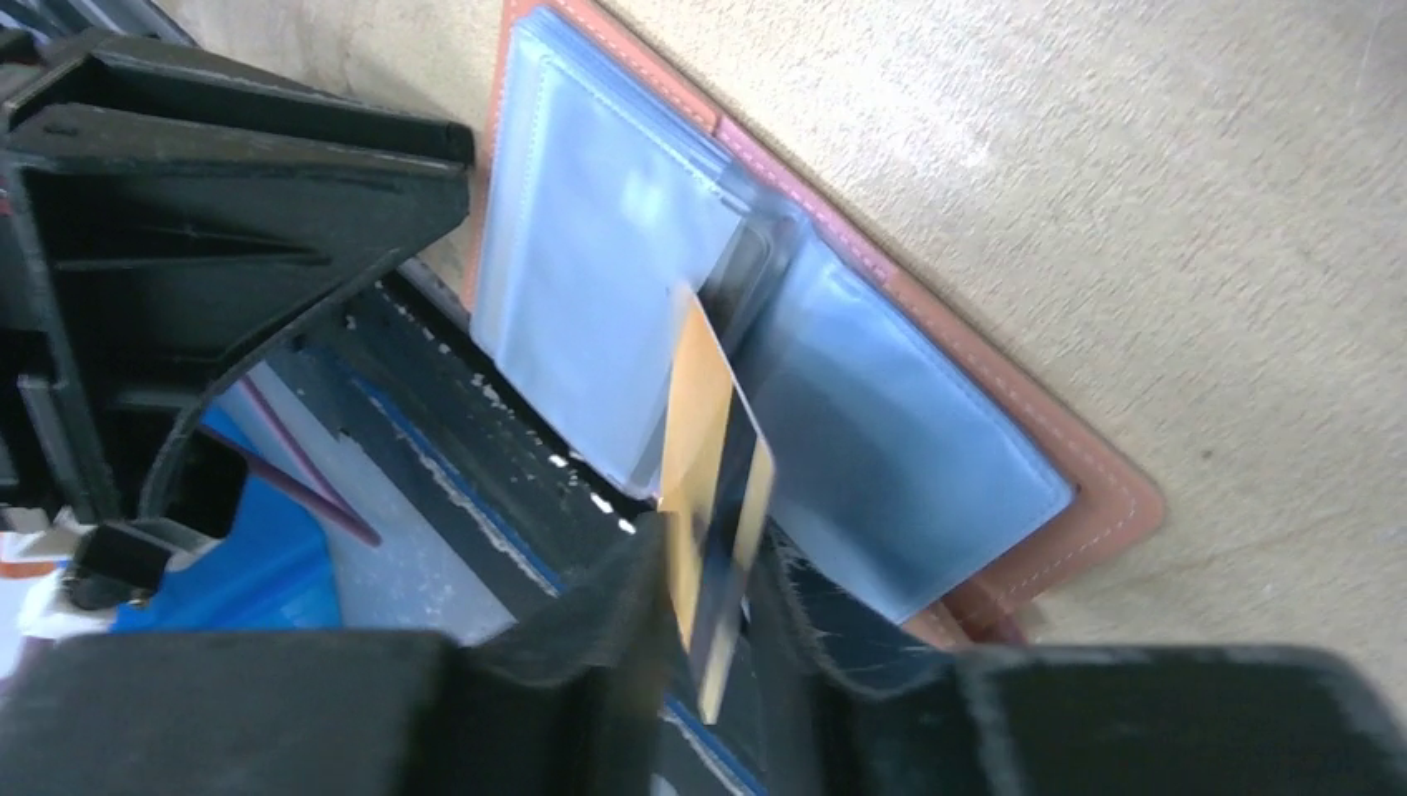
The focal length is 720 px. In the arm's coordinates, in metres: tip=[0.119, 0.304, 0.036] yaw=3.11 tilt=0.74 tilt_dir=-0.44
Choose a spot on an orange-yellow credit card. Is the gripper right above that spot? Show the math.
Orange-yellow credit card: at (720, 471)
Going straight down, the gripper lands at: (783, 475)
Error right in the image: about 0.014 m, after correcting for the viewing angle (in raw pixels, the point is left of the landing spot)
Error up in the image: about 0.030 m
Image right, in the arm's axes = (cos(yaw), sin(yaw)) = (cos(3.11), sin(3.11)) = (-1.000, 0.032)
Image up, in the arm's axes = (-sin(yaw), cos(yaw)) = (-0.032, -1.000)
Move = error right * image right + error up * image up = 0.014 * (-1.000, 0.032) + 0.030 * (-0.032, -1.000) = (-0.015, -0.030) m
Goal = tip + move = (0.119, 0.304) + (-0.015, -0.030) = (0.104, 0.274) m
Distance to move = sqrt((-0.015)^2 + (-0.030)^2) = 0.034 m
Lined up (within 0.02 m)? 0.034 >= 0.02, so no
